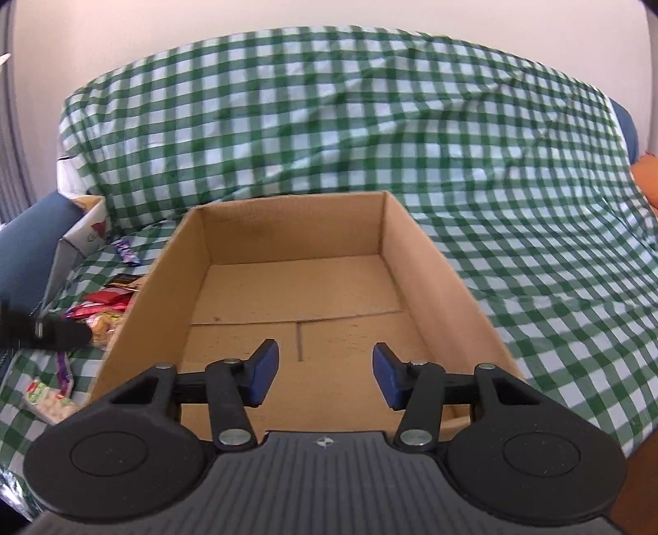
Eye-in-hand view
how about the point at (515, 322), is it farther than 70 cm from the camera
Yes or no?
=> no
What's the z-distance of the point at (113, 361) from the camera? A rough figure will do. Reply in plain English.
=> From the viewpoint of this photo, the point at (113, 361) is 18 cm away.
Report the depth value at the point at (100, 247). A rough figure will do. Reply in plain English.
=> Looking through the camera, the point at (100, 247) is about 56 cm away.
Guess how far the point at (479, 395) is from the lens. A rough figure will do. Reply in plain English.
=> Along the camera's viewing axis, the point at (479, 395) is 7 cm out.
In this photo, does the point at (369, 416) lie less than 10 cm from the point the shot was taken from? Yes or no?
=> no
